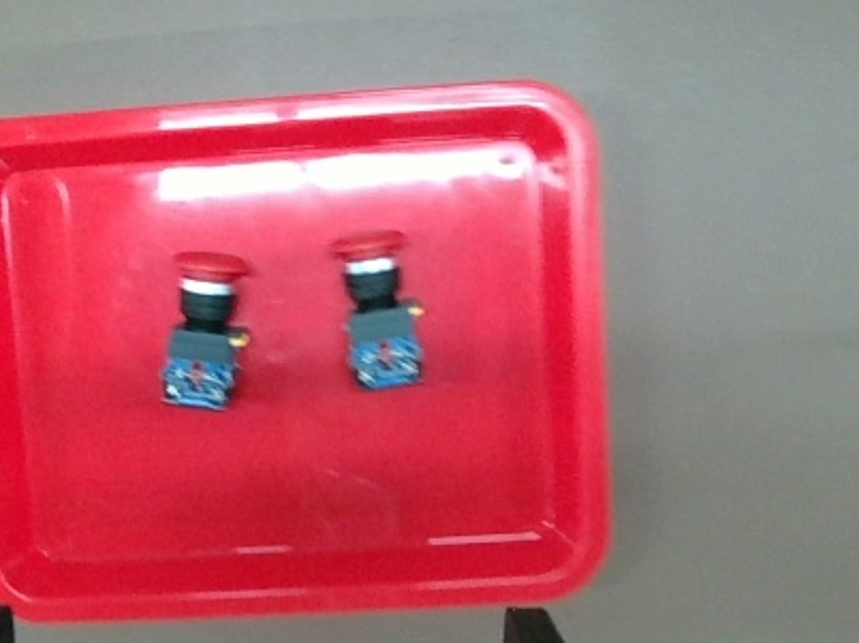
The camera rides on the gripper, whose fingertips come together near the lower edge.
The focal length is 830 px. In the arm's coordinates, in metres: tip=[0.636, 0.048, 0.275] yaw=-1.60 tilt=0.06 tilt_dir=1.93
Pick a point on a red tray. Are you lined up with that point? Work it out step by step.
Red tray: pixel (451, 490)
Spot straight below the gripper: (325, 369)
Gap right in the image ~ 0.067 m
Gap up in the image ~ -0.067 m
Image right, in the arm's axes = (cos(yaw), sin(yaw)) = (cos(-1.60), sin(-1.60)) = (-0.029, -1.000)
Image up, in the arm's axes = (-sin(yaw), cos(yaw)) = (1.000, -0.029)
Move = gap right * image right + gap up * image up = 0.067 * (-0.029, -1.000) + (-0.067) * (1.000, -0.029) = (-0.069, -0.065) m
Target = tip + move = (0.636, 0.048) + (-0.069, -0.065) = (0.567, -0.017) m
Length of the move = sqrt((-0.069)**2 + (-0.065)**2) = 0.095 m
Lined up (within 0.02 m)? 0.095 >= 0.02, so no
